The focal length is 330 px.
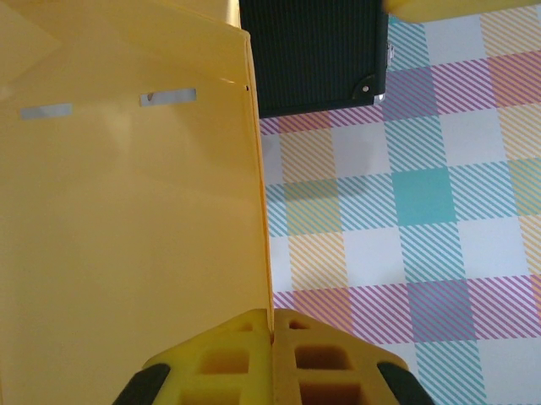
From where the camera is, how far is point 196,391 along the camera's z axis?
5.9 cm

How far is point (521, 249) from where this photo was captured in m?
0.496

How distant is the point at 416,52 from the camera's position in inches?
22.17

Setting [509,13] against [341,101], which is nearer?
[341,101]

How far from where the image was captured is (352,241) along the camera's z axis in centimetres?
52.9

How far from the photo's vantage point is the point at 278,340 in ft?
0.235

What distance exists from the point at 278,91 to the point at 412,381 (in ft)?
1.142

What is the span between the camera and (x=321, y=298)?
521 millimetres

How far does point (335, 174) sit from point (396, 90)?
178 millimetres

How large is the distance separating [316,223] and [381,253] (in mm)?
112

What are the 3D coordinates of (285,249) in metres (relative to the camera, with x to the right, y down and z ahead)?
(0.030, 0.074, 0.539)

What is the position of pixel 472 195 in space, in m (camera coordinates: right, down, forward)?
(0.324, -0.013, 0.517)

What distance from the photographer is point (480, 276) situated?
49.8cm

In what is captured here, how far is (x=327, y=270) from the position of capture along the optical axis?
0.527 metres

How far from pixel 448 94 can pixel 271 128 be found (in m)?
0.298

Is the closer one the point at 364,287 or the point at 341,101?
the point at 341,101

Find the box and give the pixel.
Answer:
(126, 212)

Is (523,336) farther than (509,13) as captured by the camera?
No
